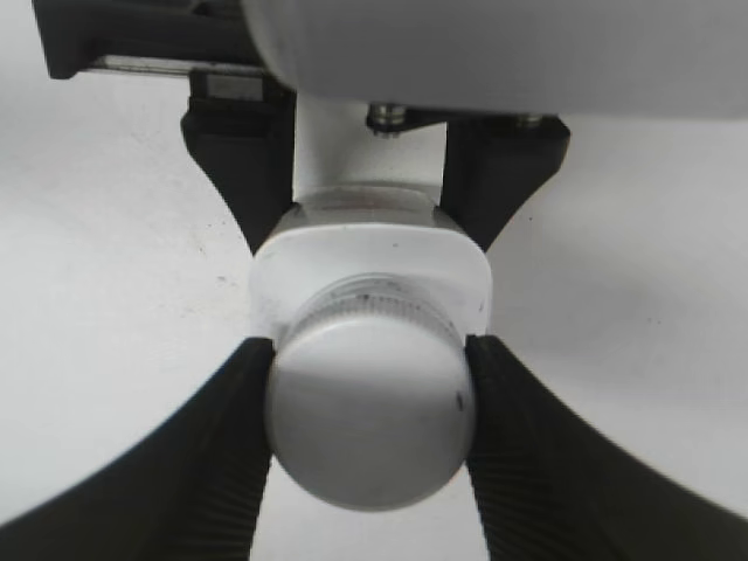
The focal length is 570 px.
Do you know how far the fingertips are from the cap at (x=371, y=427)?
Approx. 19mm.
